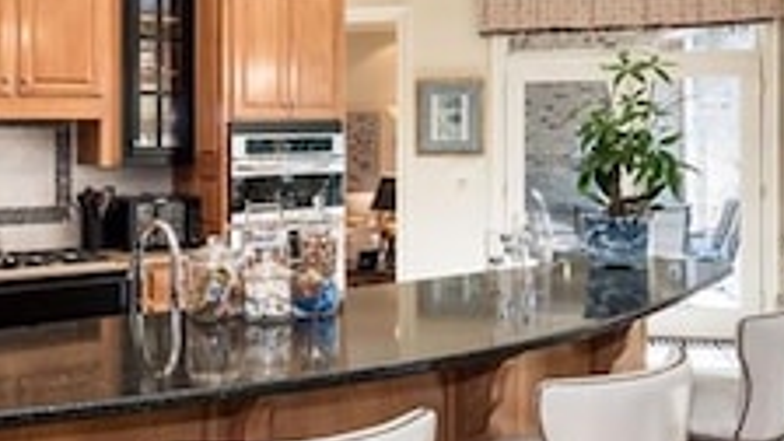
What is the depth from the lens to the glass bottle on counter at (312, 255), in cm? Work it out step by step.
Edges: (316, 207), (316, 317)
True span across the view ≈ 26.7 cm
Span in the image = 317 - 207 = 110 px
Focal length ≈ 1060 px
Depth = focal length * true span / span in the image = 1060 * 26.7 / 110 = 257.3 cm
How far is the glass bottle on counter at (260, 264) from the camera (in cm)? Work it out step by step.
Edges: (262, 210), (266, 319)
True span across the view ≈ 25.9 cm
Span in the image = sqrt((266 - 262)^2 + (319 - 210)^2) = 109 px
Depth = focal length * true span / span in the image = 1060 * 25.9 / 109 = 251.9 cm
